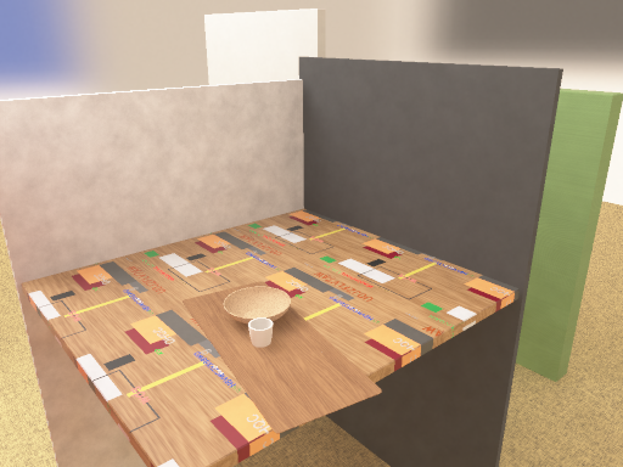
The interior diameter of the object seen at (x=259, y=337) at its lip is 44 mm.
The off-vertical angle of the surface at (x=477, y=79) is 0°.
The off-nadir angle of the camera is 69°.
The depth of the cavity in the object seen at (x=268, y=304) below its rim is 37 mm.
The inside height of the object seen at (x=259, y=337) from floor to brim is 36 mm.
